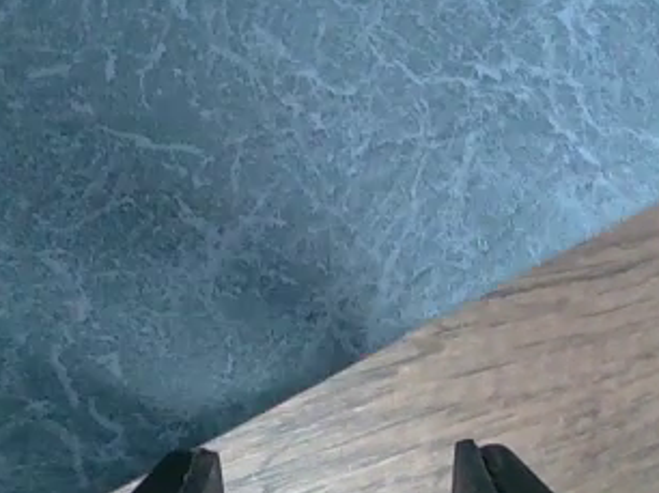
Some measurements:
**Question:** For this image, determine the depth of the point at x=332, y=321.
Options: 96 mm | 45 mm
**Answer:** 96 mm

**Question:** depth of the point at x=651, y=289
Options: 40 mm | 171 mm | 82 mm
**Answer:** 171 mm

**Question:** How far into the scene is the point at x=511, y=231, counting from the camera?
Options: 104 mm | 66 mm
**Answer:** 104 mm

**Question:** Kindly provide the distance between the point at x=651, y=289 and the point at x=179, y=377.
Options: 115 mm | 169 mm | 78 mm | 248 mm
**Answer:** 115 mm

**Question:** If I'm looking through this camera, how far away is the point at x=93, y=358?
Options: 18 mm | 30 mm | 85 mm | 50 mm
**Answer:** 85 mm

